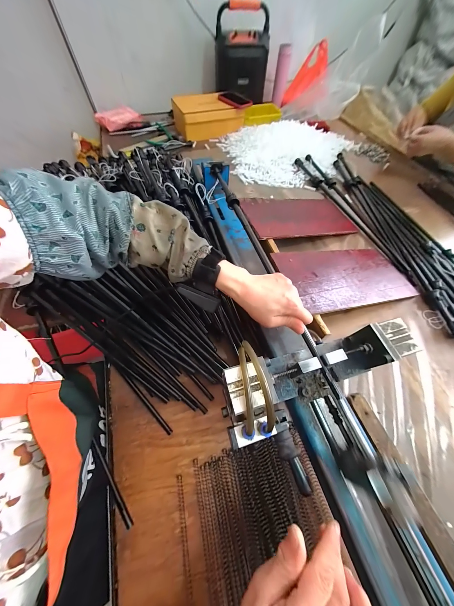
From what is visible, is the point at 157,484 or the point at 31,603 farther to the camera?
the point at 157,484

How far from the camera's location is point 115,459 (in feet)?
1.041

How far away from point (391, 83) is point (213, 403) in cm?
202.3

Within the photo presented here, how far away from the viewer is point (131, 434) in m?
0.335

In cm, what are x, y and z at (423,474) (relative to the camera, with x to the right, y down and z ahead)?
(32.8, 28.7, 32.5)

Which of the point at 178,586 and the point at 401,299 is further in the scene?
the point at 401,299

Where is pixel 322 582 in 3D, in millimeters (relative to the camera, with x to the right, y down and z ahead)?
(82, 241, 167)

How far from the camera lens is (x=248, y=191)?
69.9cm

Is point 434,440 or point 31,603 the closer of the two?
point 31,603

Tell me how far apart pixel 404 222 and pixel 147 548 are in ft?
3.222

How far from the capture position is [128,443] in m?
0.328

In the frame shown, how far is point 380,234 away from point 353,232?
3.27 inches

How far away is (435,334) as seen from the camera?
0.450m

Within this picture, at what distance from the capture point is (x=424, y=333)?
0.448 metres

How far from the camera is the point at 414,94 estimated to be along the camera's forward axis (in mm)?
1071

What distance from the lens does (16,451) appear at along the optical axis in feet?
0.534

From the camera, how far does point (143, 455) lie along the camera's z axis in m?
0.319

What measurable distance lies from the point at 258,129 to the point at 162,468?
114.5 cm

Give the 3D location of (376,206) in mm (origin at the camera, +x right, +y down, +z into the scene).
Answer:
(506, -329, 660)

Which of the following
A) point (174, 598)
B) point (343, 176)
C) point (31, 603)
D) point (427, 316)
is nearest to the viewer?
point (31, 603)

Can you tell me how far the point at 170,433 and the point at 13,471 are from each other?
8.44 inches

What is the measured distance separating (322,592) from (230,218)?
569mm

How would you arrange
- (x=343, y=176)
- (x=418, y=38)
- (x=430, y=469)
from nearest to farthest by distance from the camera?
(x=430, y=469)
(x=343, y=176)
(x=418, y=38)
